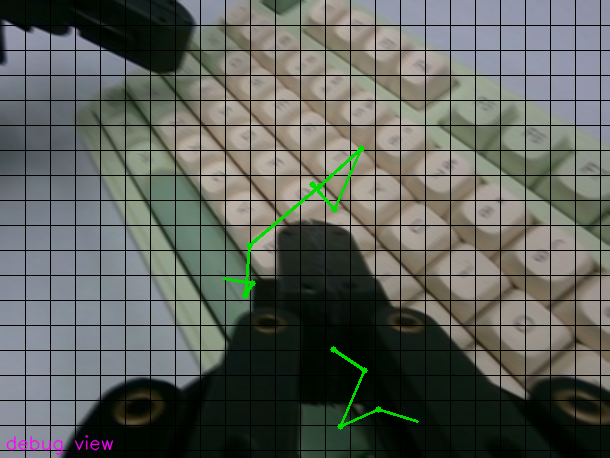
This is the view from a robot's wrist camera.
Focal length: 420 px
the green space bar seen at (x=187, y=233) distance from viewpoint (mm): 143
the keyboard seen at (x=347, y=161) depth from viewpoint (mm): 145
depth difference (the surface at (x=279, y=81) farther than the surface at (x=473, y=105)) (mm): 33
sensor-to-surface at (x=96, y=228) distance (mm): 184
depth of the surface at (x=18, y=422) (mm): 141
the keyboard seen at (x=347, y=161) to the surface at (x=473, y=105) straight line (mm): 45
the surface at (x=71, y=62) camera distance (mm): 262
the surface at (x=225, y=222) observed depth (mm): 142
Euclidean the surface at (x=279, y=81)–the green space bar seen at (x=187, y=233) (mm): 78
